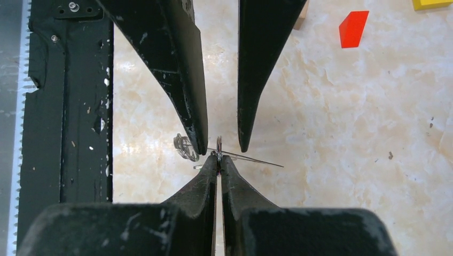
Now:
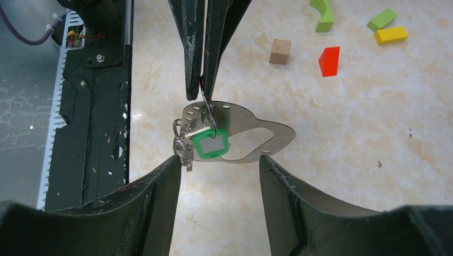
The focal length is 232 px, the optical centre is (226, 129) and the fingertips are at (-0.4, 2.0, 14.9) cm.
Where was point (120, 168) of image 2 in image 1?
[103, 143]
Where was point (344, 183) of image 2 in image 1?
[348, 174]
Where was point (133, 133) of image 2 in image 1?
[116, 103]
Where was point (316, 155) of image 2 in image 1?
[322, 141]
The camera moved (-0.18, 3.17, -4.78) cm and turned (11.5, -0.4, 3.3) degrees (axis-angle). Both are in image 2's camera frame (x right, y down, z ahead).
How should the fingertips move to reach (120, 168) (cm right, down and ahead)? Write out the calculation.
Same point in image 1: (103, 143)
Lens distortion: small
Without the rotation = (103, 143) rotated by (-11.5, 0.4, -3.3) degrees = (103, 198)
Parallax in y = 198 - 168 = 30 px
Pixels from centre = 198 - 129 = 69 px
Depth = (focal length * move down - pixels from centre * move ahead) / parallax = (232 * 3.17 - 69 * (-4.78)) / 30 = (735.44 - (-329.82)) / 30 = 1065.26 / 30 = 35.5 cm
Right of the camera = (x - centre x) * depth / focal length = (120 - 226) * 35.5 / 232 = -16.2 cm
Down from the camera = (y - centre y) * depth / focal length = (168 - 129) * 35.5 / 232 = 6.0 cm
From the fingertips = (right, down, depth) - fingertips = (-16.2, 6.0, 35.5) - (-0.4, 2.0, 14.9) = (-15.8, 4.0, 20.6) cm
Between the fingers? no
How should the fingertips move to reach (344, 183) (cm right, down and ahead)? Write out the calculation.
Same point in image 1: (348, 174)
Lens distortion: small
Without the rotation = (348, 174) rotated by (-11.5, 0.4, -3.3) degrees = (361, 217)
Parallax in y = 217 - 183 = 34 px
Pixels from centre = 217 - 129 = 88 px
Depth = (focal length * move down - pixels from centre * move ahead) / parallax = (232 * 3.17 - 88 * (-4.78)) / 34 = (735.44 - (-420.64)) / 34 = 1156.08 / 34 = 34.0 cm
Right of the camera ≈ 17.4 cm
Down from the camera ≈ 8.0 cm
From the fingertips = (right, down, depth) - fingertips = (17.4, 8.0, 34.0) - (-0.4, 2.0, 14.9) = (17.8, 6.0, 19.1) cm
Between the fingers? no
